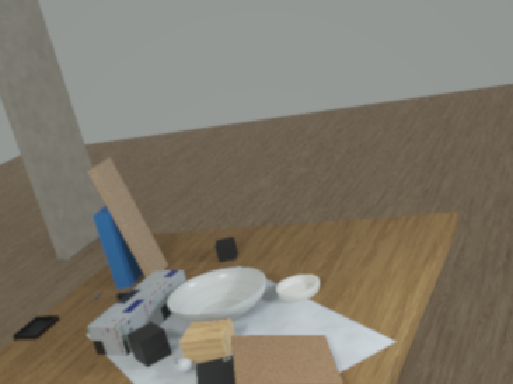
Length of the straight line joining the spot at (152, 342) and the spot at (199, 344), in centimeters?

8.2 centimetres

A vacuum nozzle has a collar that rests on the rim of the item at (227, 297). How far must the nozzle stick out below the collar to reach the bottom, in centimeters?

4.0 centimetres

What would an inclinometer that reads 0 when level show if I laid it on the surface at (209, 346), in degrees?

89°

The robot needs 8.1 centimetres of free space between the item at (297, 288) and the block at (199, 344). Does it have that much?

Yes

